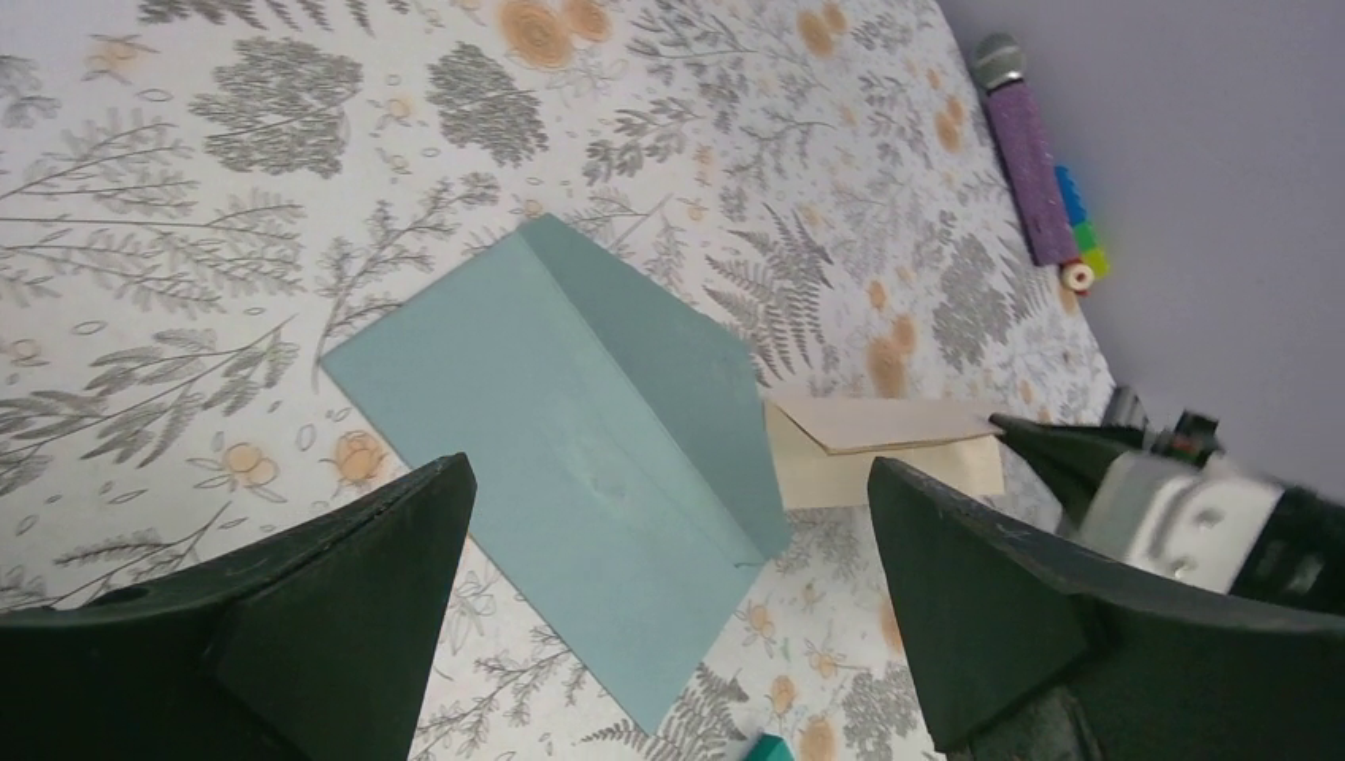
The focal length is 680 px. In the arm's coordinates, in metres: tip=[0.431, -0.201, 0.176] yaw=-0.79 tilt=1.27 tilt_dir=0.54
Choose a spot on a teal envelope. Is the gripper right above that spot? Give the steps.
Teal envelope: at (544, 368)
Going straight down, the gripper lands at: (426, 534)
Gap right in the image: about 0.046 m
Gap up in the image: about 0.079 m
Image right, in the arm's axes = (cos(yaw), sin(yaw)) = (cos(-0.79), sin(-0.79)) = (0.704, -0.710)
Image up, in the arm's axes = (-sin(yaw), cos(yaw)) = (0.710, 0.704)
Move = gap right * image right + gap up * image up = 0.046 * (0.704, -0.710) + 0.079 * (0.710, 0.704) = (0.088, 0.023) m
Target = tip + move = (0.431, -0.201) + (0.088, 0.023) = (0.519, -0.178) m
Distance to move = sqrt(0.088^2 + 0.023^2) = 0.091 m
Lined up (within 0.02 m)? 0.091 >= 0.02, so no
